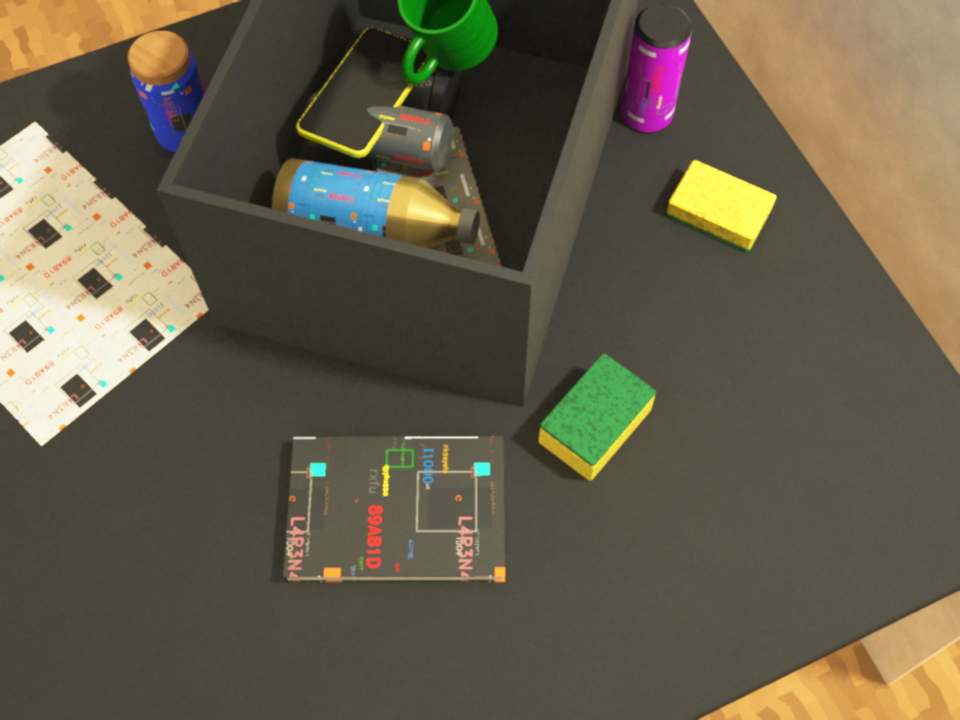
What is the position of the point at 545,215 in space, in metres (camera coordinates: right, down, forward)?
(0.050, -0.110, 0.914)

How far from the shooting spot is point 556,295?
1.12 metres

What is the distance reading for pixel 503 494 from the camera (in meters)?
1.03

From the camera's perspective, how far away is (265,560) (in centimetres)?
102.2

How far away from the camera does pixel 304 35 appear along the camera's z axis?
1.13 meters

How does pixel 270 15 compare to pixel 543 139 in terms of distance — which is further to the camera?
pixel 543 139

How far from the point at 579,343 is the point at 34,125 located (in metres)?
0.60

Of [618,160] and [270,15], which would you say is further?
[618,160]

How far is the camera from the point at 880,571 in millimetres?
1014

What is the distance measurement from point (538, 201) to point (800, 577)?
1.423 feet

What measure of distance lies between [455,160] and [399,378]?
0.22 meters

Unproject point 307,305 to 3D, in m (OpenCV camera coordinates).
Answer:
(-0.148, -0.047, 1.028)

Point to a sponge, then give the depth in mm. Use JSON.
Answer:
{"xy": [720, 206], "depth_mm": 1145}

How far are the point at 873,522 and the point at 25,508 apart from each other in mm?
735

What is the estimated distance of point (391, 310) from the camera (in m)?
0.99

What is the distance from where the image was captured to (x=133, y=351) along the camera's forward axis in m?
1.11

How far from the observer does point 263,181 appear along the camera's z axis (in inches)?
44.31

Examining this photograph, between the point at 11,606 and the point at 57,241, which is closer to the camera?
the point at 11,606

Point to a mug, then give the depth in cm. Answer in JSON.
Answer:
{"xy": [450, 41], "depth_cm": 108.4}
